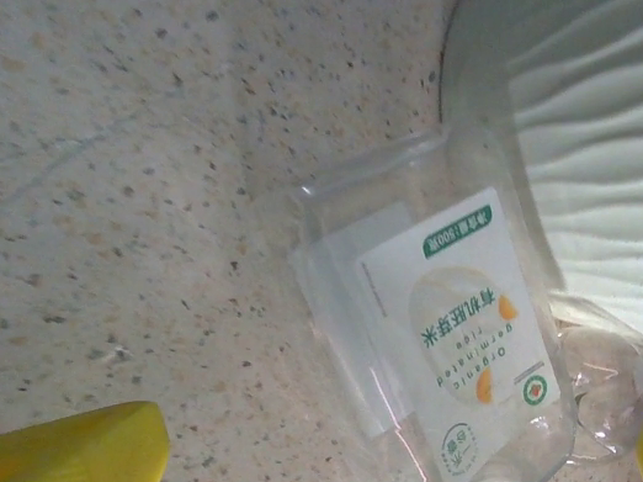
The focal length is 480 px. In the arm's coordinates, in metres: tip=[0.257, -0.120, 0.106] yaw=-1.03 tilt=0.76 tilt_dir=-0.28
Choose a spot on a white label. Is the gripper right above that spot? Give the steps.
White label: pixel (450, 306)
Spot straight below the gripper: (250, 351)
Offset right in the image ≈ 0.049 m
Offset up in the image ≈ 0.018 m
Image right, in the arm's axes = (cos(yaw), sin(yaw)) = (cos(-1.03), sin(-1.03)) = (0.515, -0.857)
Image up, in the arm's axes = (-sin(yaw), cos(yaw)) = (0.857, 0.515)
Move = offset right × image right + offset up × image up = 0.049 × (0.515, -0.857) + 0.018 × (0.857, 0.515) = (0.041, -0.033) m
New position = tip + move = (0.257, -0.120) + (0.041, -0.033) = (0.298, -0.153) m
Length of the move = √(0.041² + (-0.033)²) = 0.053 m
Lined up (within 0.02 m)? 0.053 ≥ 0.02, so no
